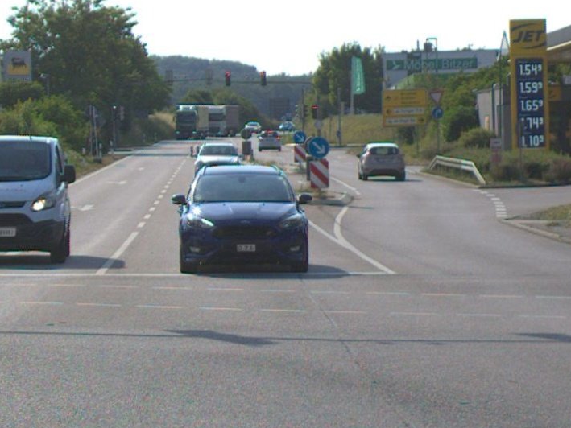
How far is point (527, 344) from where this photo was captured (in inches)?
943

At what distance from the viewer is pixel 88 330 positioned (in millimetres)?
25812

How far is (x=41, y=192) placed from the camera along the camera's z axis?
4125 cm

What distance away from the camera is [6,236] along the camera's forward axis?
4118 centimetres

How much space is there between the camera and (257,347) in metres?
23.5

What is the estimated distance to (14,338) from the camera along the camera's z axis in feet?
80.6

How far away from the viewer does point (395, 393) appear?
18997mm

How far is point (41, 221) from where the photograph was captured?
41.2 meters

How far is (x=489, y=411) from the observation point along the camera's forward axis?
1766 centimetres
